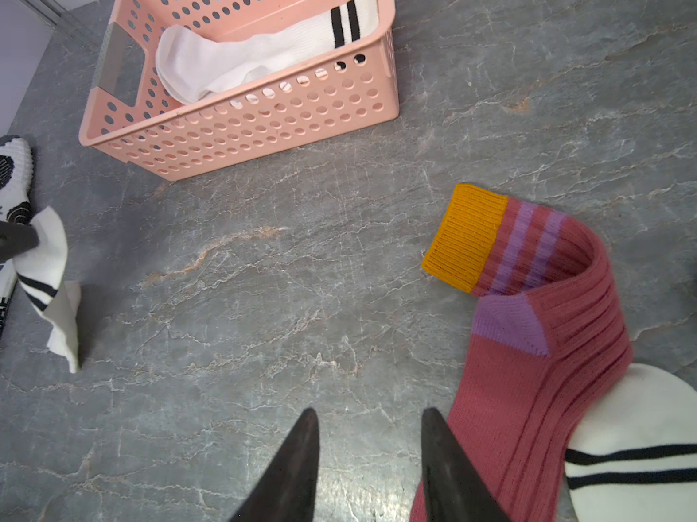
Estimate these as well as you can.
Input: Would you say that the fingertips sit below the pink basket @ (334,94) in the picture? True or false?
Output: True.
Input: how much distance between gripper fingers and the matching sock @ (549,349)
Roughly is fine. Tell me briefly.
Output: Approximately 14 centimeters.
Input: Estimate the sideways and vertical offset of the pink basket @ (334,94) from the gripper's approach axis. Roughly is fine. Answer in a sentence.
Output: It's 3 centimeters left and 9 centimeters up.
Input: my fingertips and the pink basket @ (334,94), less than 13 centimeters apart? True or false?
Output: False.
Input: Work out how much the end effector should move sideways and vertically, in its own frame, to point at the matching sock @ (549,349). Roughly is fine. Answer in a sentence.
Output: You'd move 11 centimeters right and 4 centimeters down.
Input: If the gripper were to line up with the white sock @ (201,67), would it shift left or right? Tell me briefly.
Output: Left, judging by the image.
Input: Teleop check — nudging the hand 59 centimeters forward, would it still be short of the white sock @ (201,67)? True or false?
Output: False.
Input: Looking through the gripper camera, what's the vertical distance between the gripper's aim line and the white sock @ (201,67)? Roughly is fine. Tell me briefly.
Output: Should be 12 centimeters up.
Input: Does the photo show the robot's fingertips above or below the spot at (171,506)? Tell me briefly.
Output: In the photo, the robot's fingertips are above the spot at (171,506).
